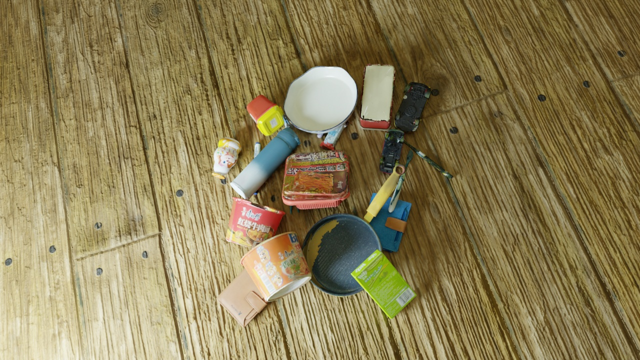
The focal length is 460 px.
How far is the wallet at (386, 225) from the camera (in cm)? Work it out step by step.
Endpoints: (398, 199), (383, 250)
Real size ≈ 13.1 cm
Apparent size = √((398 - 383)² + (250 - 199)²) = 53 px
Distance from the camera = focal length · real size / apparent size = 460 · 13.1 / 53 = 113.7 cm
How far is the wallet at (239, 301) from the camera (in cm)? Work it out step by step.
Endpoints: (230, 282), (259, 312)
Real size ≈ 10.3 cm
Apparent size = √((259 - 230)² + (312 - 282)²) = 42 px
Distance from the camera = focal length · real size / apparent size = 460 · 10.3 / 42 = 112.8 cm
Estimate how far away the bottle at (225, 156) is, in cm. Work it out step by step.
Endpoints: (232, 138), (217, 178)
Real size ≈ 11.4 cm
Apparent size = √((232 - 217)² + (178 - 138)²) = 43 px
Distance from the camera = focal length · real size / apparent size = 460 · 11.4 / 43 = 122.0 cm
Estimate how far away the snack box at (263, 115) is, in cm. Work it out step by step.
Endpoints: (256, 97), (277, 130)
Real size ≈ 10.8 cm
Apparent size = √((277 - 256)² + (130 - 97)²) = 39 px
Distance from the camera = focal length · real size / apparent size = 460 · 10.8 / 39 = 127.4 cm
